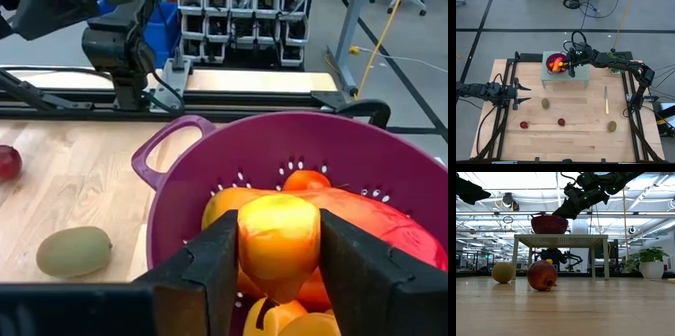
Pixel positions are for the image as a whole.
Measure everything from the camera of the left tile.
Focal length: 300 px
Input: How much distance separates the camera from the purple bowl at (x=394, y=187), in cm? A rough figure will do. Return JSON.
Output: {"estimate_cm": 17}
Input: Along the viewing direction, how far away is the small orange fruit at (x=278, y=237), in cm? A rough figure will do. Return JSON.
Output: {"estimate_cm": 9}
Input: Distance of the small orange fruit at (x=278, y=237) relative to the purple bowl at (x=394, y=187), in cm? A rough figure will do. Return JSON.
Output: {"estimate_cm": 12}
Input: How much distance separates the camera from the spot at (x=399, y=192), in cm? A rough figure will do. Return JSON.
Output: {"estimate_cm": 16}
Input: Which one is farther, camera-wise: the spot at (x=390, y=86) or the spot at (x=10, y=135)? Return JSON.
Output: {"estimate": "spot at (x=390, y=86)"}
